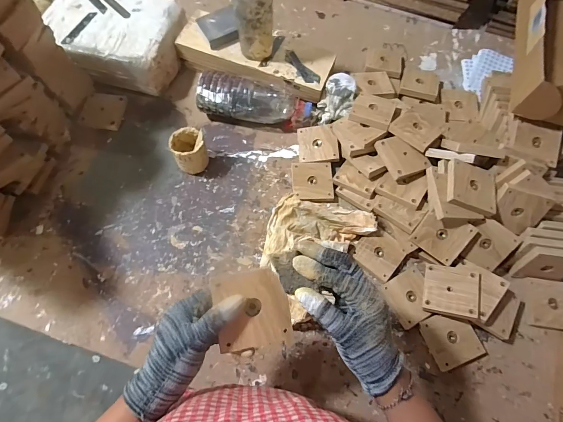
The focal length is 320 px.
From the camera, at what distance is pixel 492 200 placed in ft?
1.830

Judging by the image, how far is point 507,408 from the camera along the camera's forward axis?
52.6cm

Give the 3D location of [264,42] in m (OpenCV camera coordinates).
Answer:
(-0.034, -0.335, 0.641)

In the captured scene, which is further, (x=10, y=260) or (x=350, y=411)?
(x=10, y=260)

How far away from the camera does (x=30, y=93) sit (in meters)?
0.571

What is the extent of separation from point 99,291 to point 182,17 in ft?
1.958

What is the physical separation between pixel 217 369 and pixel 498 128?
2.352 feet

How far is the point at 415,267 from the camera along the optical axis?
0.603 metres

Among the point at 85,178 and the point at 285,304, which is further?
the point at 85,178

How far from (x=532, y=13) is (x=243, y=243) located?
2.359 feet

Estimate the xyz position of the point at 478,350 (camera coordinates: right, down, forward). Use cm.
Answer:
(33.3, 23.5, 54.4)

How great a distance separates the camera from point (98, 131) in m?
0.683

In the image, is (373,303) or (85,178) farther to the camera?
(85,178)

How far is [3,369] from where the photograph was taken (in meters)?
1.198

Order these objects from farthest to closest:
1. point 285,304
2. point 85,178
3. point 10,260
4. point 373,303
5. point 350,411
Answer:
point 85,178 > point 10,260 > point 350,411 > point 285,304 > point 373,303

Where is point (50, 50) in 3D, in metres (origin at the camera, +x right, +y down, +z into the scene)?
(-0.425, -0.296, 0.594)

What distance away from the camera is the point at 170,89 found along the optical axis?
744mm

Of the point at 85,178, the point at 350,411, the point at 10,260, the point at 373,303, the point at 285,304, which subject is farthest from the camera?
the point at 85,178

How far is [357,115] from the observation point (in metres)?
0.641

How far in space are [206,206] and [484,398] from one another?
0.587m

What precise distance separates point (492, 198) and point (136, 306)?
64.1 centimetres

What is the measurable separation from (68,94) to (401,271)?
757 millimetres

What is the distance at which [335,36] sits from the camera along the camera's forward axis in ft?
2.690
